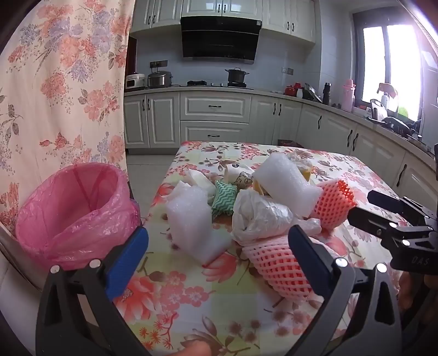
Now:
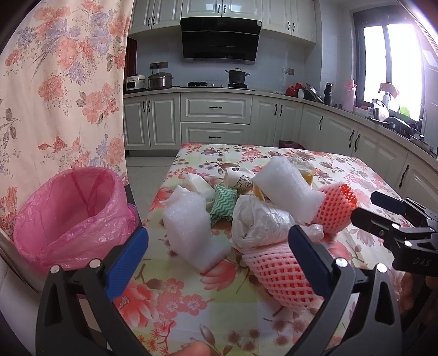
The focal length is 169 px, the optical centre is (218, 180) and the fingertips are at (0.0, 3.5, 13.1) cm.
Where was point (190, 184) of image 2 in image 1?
[191, 180]
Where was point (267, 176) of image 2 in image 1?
[266, 172]
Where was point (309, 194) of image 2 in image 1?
[307, 189]
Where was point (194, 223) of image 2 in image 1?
[196, 216]
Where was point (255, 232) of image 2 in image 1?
[255, 225]
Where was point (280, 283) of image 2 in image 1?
[279, 273]
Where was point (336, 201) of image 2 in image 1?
[333, 197]
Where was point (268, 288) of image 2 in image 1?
[268, 279]
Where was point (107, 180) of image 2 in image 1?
[110, 175]
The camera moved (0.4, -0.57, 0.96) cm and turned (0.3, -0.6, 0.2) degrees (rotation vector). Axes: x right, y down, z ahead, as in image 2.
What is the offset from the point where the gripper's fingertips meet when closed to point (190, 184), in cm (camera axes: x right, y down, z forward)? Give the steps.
In image 1: (191, 180)
Lens distortion: small
Without the rotation = (191, 180) rotated by (-0.3, 0.6, -0.2) degrees = (193, 181)
Disparity in x = 193 - 190 = 3 px, too small to triangulate
Estimated depth: about 33.5 cm
Right of the camera = (x - centre x) * depth / focal length = (190 - 218) * 33.5 / 169 = -5.6 cm
Down from the camera = (y - centre y) * depth / focal length = (184 - 180) * 33.5 / 169 = 0.8 cm
From the fingertips = (right, down, depth) - fingertips = (-5.6, 0.8, 33.5) - (0.0, 3.5, 13.1) = (-5.6, -2.7, 20.4) cm
Is that point where the fingertips would close? no
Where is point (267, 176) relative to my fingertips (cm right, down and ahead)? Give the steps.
In image 1: (266, 172)
Lens distortion: small
Without the rotation = (266, 172) rotated by (-0.3, 0.6, -0.2) degrees = (268, 173)
Disparity in y = 173 - 176 = -3 px, too small to triangulate
Estimated depth: about 21.4 cm
Right of the camera: about 6.5 cm
Down from the camera: about -0.5 cm
From the fingertips = (right, down, depth) - fingertips = (6.5, -0.5, 21.4) - (0.0, 3.5, 13.1) = (6.5, -4.0, 8.3) cm
Is that point where the fingertips would close? no
